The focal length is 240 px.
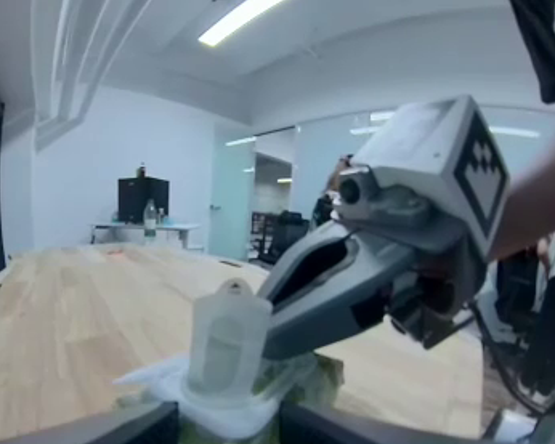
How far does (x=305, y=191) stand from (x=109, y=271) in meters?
3.641

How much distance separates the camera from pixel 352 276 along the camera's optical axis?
12.2 centimetres

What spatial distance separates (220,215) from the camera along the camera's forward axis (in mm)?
3990

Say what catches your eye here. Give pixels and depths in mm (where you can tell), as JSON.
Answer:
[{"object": "wooden table", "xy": [61, 326], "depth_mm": 233}, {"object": "white wet wipe", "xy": [231, 366], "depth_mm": 93}, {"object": "monitor", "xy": [143, 197]}]

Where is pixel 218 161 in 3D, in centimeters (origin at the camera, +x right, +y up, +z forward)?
(-92.4, 101.8, 395.0)

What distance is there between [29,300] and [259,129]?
4679 millimetres

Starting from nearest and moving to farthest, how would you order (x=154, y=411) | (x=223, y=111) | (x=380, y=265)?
(x=154, y=411)
(x=380, y=265)
(x=223, y=111)

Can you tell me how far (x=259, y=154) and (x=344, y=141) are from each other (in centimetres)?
161.2

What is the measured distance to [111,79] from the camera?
2665mm

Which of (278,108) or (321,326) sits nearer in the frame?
(321,326)

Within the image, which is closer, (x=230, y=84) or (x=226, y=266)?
(x=226, y=266)

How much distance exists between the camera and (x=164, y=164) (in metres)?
3.272

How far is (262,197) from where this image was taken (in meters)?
4.551

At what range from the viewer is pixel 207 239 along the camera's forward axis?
380.6 centimetres

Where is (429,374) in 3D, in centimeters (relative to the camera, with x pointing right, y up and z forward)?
(22.9, -20.1, 28.3)

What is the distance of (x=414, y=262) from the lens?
0.116 meters

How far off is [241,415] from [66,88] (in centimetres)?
368.8

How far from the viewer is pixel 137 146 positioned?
9.759ft
